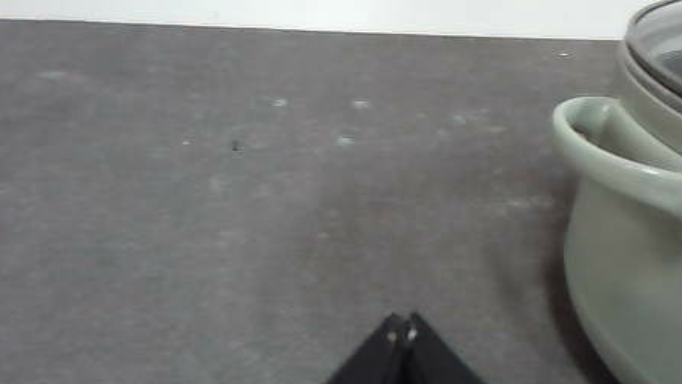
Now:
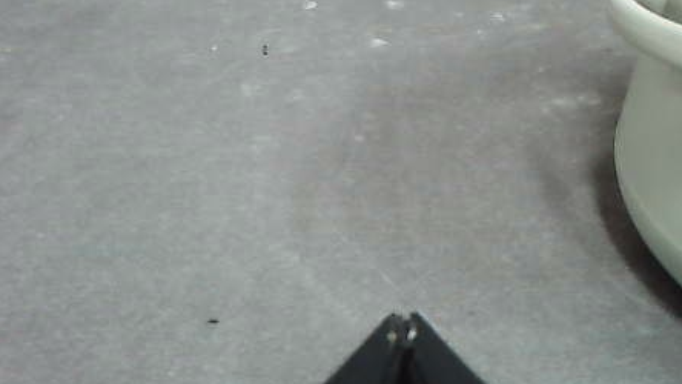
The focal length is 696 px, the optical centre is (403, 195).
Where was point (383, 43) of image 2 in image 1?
[348, 142]
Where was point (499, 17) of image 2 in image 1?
[460, 119]
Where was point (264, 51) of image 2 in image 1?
[234, 147]
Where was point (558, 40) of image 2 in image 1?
[514, 143]
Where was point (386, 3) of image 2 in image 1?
[353, 103]
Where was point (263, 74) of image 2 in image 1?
[232, 170]
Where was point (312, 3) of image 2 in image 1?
[282, 101]
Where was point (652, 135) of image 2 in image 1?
[595, 245]
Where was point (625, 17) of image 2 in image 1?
[564, 144]
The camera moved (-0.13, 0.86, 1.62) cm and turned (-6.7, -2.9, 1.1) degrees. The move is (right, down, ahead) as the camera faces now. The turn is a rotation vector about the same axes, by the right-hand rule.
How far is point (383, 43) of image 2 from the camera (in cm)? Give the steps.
Same point in image 1: (348, 142)
Lens distortion: small
With the camera's turn undone = (348, 142) rotated by (6.7, 2.9, -1.1) degrees = (381, 60)
Shift in y = 60 − 43 = 17 px
Pixels from centre = 60 − 195 = -135 px
Depth = (focal length × move down − pixels from centre × move ahead) / shift = (696 × 0.86 − (-135) × 1.62) / 17 = (598.56 − (-218.7)) / 17 = 817.26 / 17 = 48.1 cm
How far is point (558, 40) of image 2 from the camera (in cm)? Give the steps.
Same point in image 1: (514, 143)
Lens distortion: small
With the camera's turn undone = (514, 143) rotated by (6.7, 2.9, -1.1) degrees = (551, 57)
Shift in y = 57 − 40 = 17 px
Pixels from centre = 57 − 195 = -138 px
Depth = (focal length × move down − pixels from centre × move ahead) / shift = (696 × 0.86 − (-138) × 1.62) / 17 = (598.56 − (-223.56)) / 17 = 822.12 / 17 = 48.4 cm
